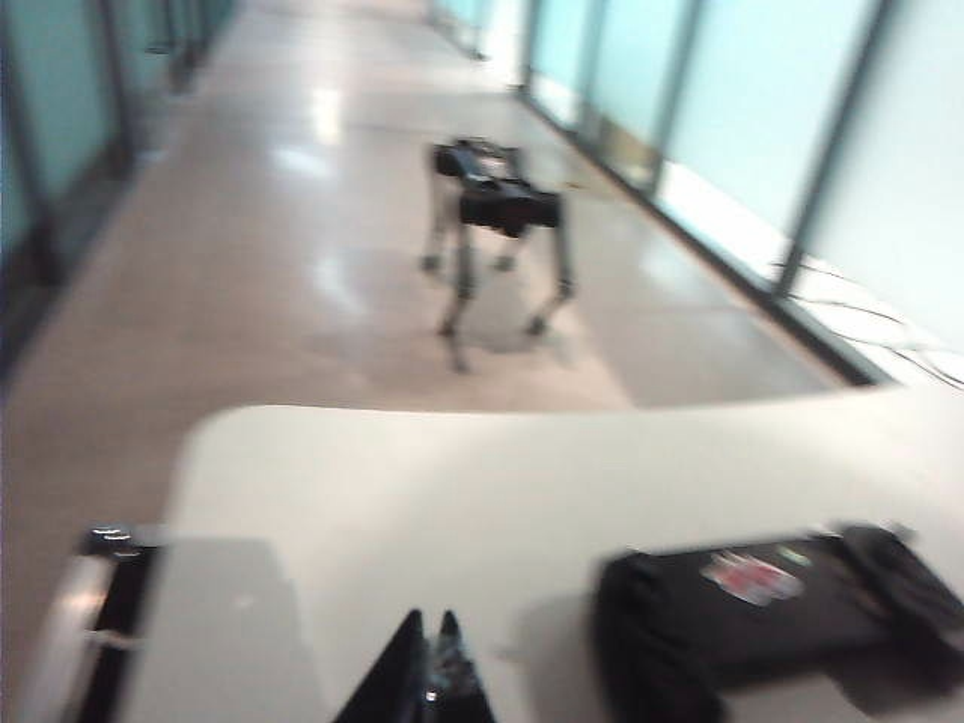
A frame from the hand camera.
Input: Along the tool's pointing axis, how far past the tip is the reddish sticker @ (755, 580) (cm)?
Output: 23.3 cm
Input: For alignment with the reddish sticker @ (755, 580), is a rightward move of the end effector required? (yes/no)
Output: yes
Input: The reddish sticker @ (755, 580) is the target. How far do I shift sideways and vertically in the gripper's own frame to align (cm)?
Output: 16.3 cm right; 23.3 cm down
